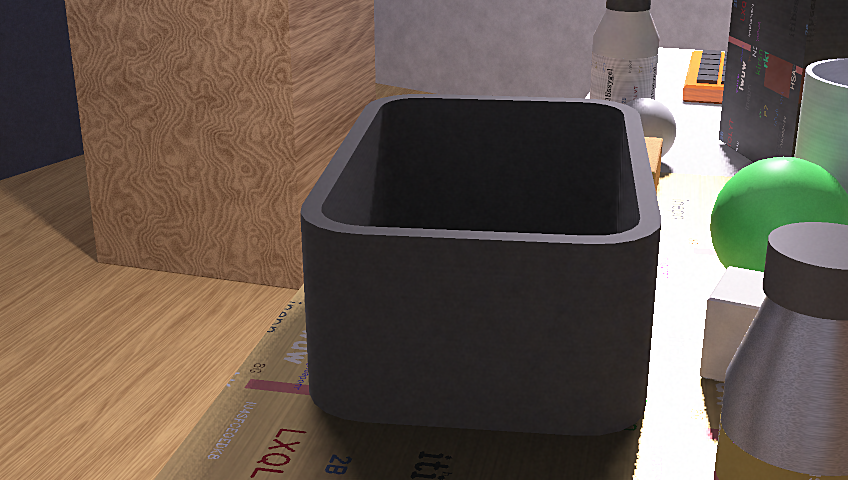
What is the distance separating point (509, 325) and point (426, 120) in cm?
20.1

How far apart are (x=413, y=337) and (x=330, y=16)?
242.1 cm

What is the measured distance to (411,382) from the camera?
42.3 centimetres

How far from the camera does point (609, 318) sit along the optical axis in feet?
1.325

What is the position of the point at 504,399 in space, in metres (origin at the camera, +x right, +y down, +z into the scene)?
(0.031, 0.061, 0.420)

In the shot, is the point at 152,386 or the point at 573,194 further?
the point at 152,386

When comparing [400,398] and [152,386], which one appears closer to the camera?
[400,398]

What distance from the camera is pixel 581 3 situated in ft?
13.300

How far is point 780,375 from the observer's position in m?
0.266

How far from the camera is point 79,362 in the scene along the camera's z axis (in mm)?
2438

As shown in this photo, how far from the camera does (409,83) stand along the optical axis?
4.632m

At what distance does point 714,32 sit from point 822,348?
146.61 inches

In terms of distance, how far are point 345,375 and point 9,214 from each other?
311.0 cm

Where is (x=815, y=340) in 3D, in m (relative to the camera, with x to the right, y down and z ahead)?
(0.093, 0.024, 0.261)

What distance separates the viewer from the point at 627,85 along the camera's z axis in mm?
748

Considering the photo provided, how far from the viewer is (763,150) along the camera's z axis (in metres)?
0.713

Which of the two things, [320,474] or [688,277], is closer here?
[320,474]

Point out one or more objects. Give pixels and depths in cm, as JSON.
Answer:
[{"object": "bottle", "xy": [625, 53], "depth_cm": 74.0}]
